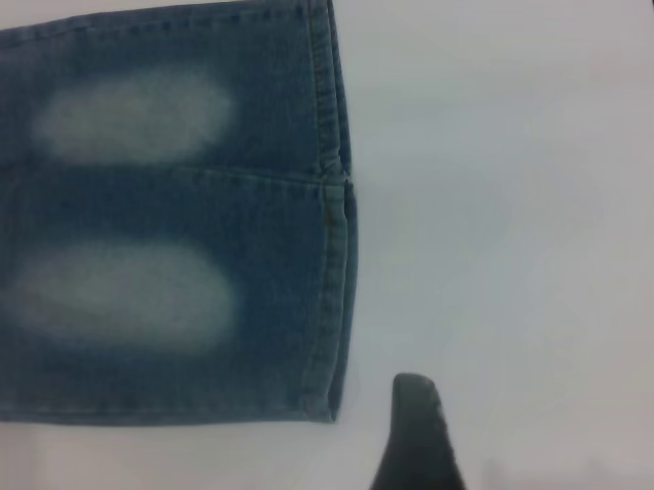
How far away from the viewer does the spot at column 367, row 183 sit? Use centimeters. 47.8 cm.
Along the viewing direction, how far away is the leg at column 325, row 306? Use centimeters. 44.2 cm.
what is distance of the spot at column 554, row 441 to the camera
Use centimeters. 40.2 cm.
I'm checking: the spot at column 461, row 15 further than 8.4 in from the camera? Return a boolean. True
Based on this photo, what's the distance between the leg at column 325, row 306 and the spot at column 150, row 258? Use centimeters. 14.1 cm.
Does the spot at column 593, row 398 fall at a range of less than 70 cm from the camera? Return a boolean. True
